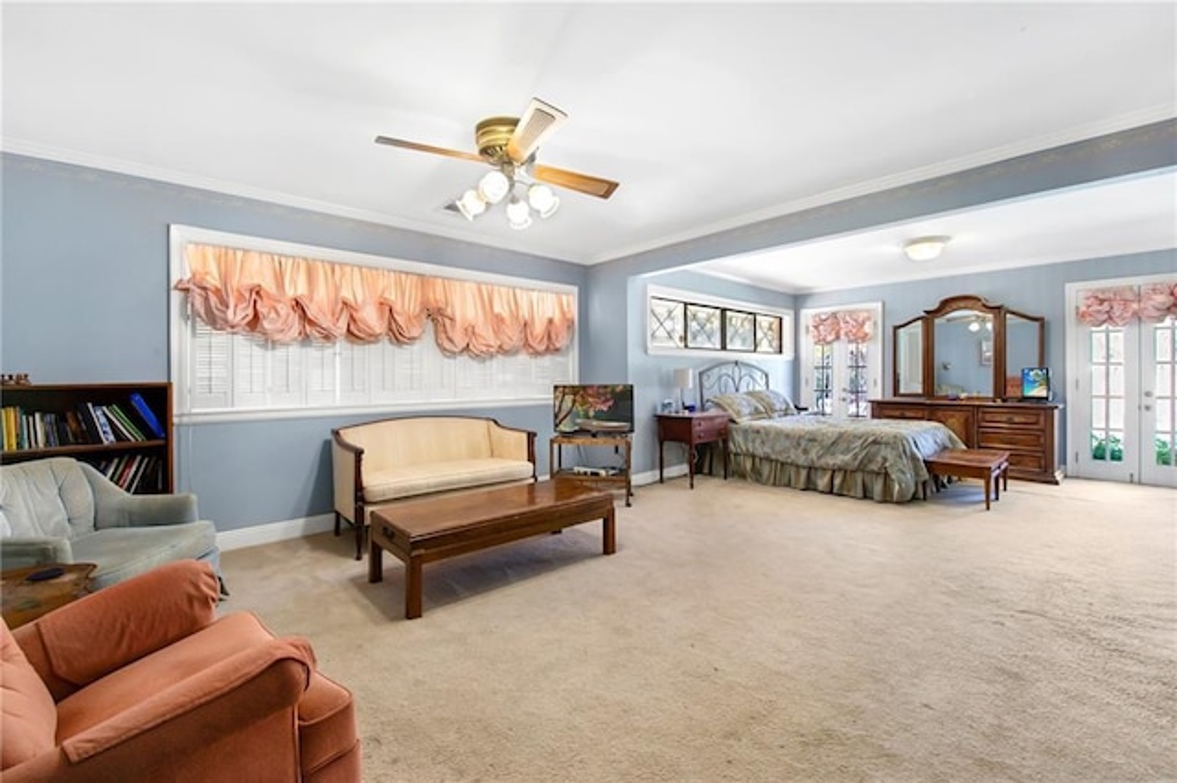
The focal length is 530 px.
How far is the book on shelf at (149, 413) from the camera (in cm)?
320.3
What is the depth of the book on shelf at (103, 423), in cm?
305.9
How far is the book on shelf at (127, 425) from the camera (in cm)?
314.1
